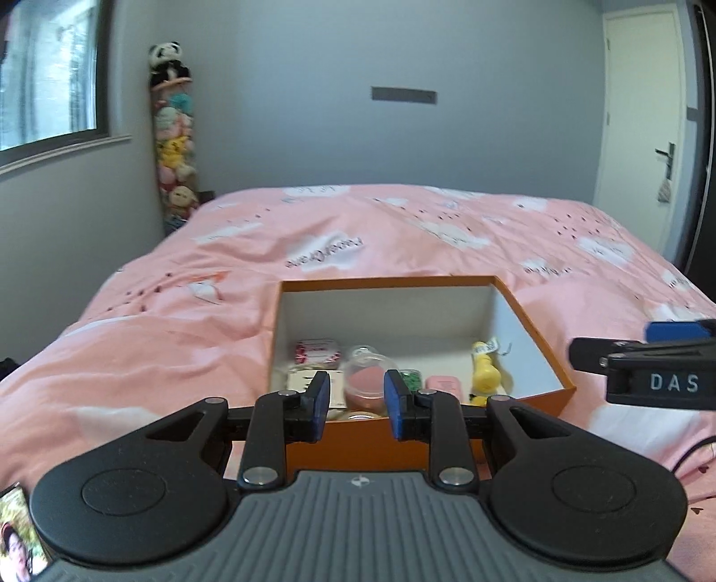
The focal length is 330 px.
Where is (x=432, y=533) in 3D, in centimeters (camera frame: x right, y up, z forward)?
(1.2, -3.9, 4.6)

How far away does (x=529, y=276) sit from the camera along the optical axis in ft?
2.28

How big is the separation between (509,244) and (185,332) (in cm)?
82.3

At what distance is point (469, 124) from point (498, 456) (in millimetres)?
2369

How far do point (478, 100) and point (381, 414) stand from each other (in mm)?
2271

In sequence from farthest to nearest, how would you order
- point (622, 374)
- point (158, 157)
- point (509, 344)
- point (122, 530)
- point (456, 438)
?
point (158, 157) > point (509, 344) > point (622, 374) > point (456, 438) > point (122, 530)

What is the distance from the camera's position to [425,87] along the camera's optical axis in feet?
6.05

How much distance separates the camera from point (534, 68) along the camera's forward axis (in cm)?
174.1

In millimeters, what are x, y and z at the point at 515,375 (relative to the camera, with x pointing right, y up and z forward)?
(203, -98, 398)

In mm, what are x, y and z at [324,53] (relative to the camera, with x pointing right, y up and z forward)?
(-226, 1574, 1702)

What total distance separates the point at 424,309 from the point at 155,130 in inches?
84.24

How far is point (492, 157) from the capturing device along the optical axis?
208.2 centimetres

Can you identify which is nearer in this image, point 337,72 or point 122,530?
point 122,530

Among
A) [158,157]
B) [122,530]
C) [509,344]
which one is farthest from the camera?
[158,157]

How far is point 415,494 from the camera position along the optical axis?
5.6cm

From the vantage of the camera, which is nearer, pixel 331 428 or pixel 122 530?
pixel 122 530

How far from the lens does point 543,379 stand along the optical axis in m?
0.33

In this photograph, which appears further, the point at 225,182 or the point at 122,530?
the point at 225,182

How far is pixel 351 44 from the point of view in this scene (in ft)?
5.51

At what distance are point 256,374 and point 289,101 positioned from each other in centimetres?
202.4

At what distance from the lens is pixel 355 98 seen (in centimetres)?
186.8

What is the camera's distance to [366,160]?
206.9 cm

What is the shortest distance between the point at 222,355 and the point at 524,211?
3.781 feet
